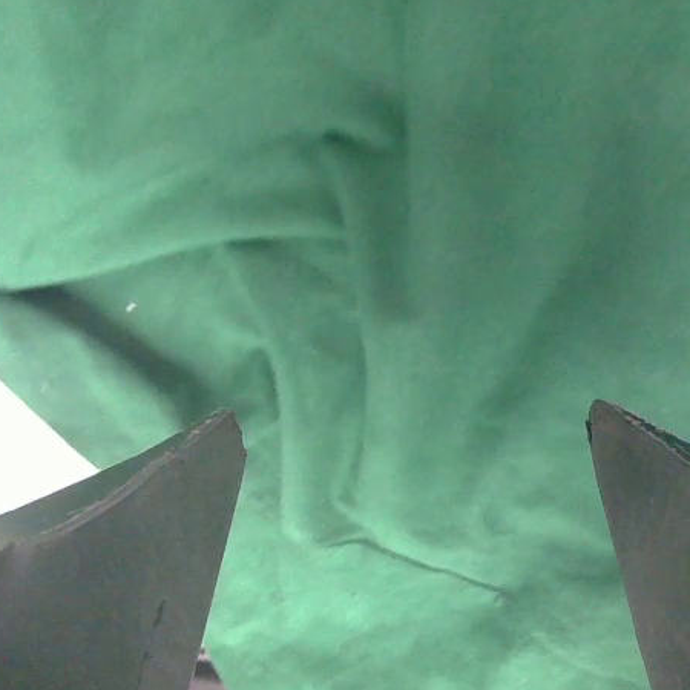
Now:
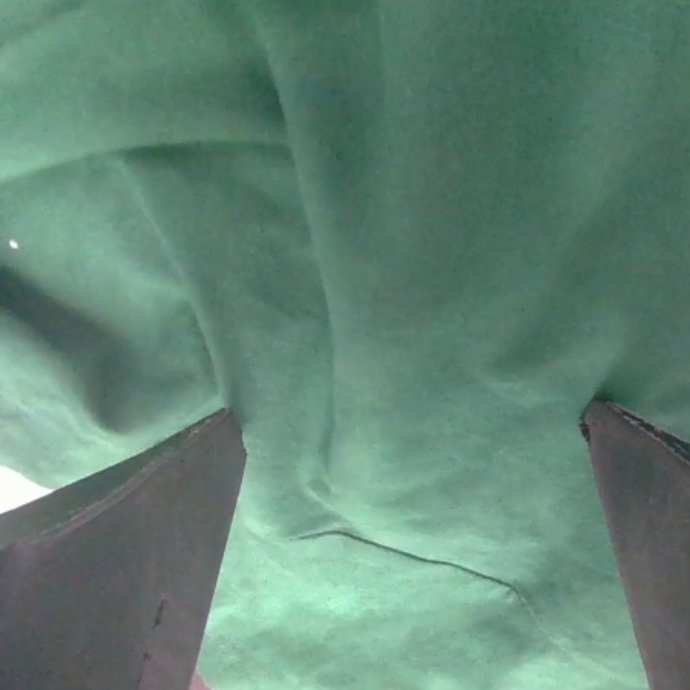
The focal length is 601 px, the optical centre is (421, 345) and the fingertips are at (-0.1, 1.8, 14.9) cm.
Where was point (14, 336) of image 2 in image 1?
[128, 377]
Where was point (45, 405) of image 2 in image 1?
[148, 429]
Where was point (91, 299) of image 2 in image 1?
[184, 348]
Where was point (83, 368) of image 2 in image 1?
[179, 401]
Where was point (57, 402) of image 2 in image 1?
[157, 427]
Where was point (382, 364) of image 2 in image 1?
[401, 394]
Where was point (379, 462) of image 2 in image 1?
[397, 477]
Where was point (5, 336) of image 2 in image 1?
[121, 376]
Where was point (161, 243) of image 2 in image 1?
[247, 305]
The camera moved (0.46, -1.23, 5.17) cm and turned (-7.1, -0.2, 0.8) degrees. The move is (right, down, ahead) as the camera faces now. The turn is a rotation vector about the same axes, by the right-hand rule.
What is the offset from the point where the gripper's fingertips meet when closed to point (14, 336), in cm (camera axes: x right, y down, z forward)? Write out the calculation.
In image 1: (128, 377)
Lens distortion: small
With the camera's turn undone = (128, 377) rotated by (7.1, 0.2, -0.8) degrees = (130, 307)
Parallax in x = 130 - 14 = 116 px
Pixels from centre = 130 - 421 = -291 px
Depth = (focal length * move right - pixels from centre * move ahead) / parallax = (601 * 0.46 - (-291) * 5.17) / 116 = (276.46 - (-1504.47)) / 116 = 1780.93 / 116 = 15.4 cm
Right of the camera = (x - centre x) * depth / focal length = (14 - 421) * 15.4 / 601 = -10.4 cm
Down from the camera = (y - centre y) * depth / focal length = (336 - 345) * 15.4 / 601 = -0.2 cm
From the fingertips = (right, down, depth) - fingertips = (-10.4, -0.2, 15.4) - (-0.1, 1.8, 14.9) = (-10.3, -2.0, 0.5) cm
Between the fingers? no
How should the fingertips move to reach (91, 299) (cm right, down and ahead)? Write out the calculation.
In image 1: (184, 348)
Lens distortion: small
With the camera's turn undone = (184, 348) rotated by (7.1, 0.2, -0.8) degrees = (184, 277)
Parallax in x = 184 - 91 = 93 px
Pixels from centre = 184 - 421 = -237 px
Depth = (focal length * move right - pixels from centre * move ahead) / parallax = (601 * 0.46 - (-237) * 5.17) / 93 = (276.46 - (-1225.29)) / 93 = 1501.75 / 93 = 16.1 cm
Right of the camera = (x - centre x) * depth / focal length = (91 - 421) * 16.1 / 601 = -8.8 cm
Down from the camera = (y - centre y) * depth / focal length = (299 - 345) * 16.1 / 601 = -1.2 cm
From the fingertips = (right, down, depth) - fingertips = (-8.8, -1.2, 16.1) - (-0.1, 1.8, 14.9) = (-8.7, -3.0, 1.2) cm
Between the fingers? no
